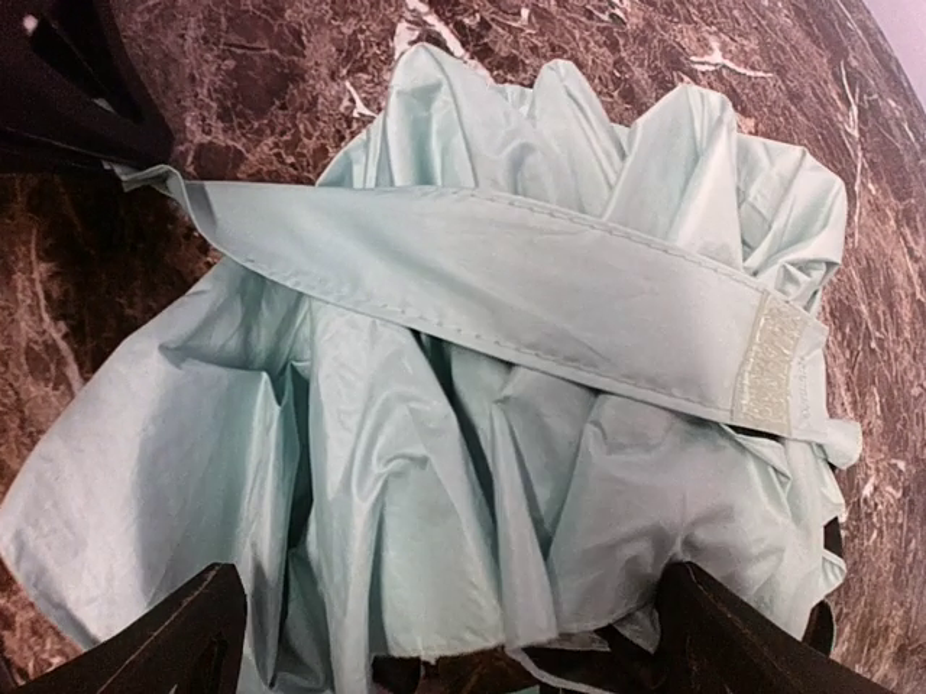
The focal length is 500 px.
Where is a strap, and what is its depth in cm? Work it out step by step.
Location: (544, 288)
Opposite edges: (464, 344), (510, 196)
Apparent size = √((510 - 464)² + (344 - 196)²) = 155 px
Physical size ≈ 3.4 cm
Depth = focal length × physical size / apparent size = 500 × 3.4 / 155 = 11.0 cm
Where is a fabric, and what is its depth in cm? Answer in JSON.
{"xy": [489, 375], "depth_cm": 10.4}
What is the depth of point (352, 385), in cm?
10.0
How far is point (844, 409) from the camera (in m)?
0.188
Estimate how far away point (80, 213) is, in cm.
12.5
